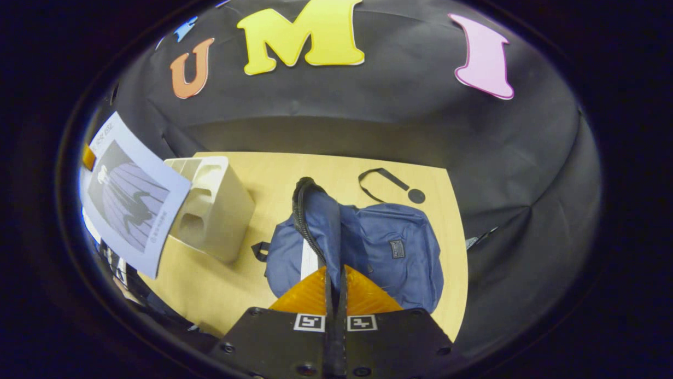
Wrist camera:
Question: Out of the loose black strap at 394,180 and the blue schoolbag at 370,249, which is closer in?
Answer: The blue schoolbag.

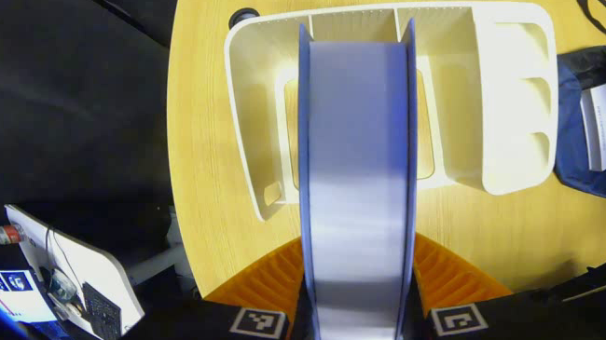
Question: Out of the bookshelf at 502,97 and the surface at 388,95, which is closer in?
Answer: The surface at 388,95.

